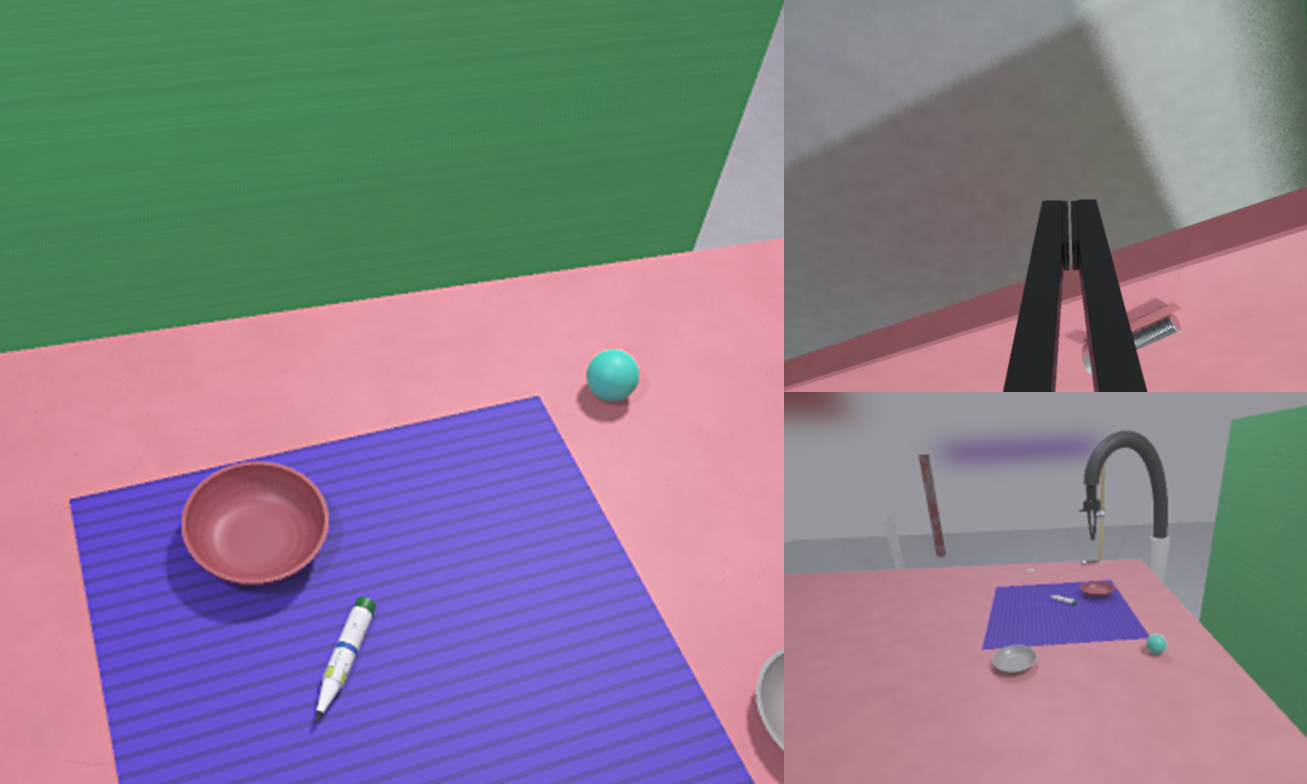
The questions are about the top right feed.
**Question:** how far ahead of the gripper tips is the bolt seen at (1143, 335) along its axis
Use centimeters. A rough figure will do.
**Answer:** 3 centimeters

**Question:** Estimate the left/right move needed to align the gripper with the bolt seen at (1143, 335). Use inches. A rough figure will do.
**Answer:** right by 2 inches

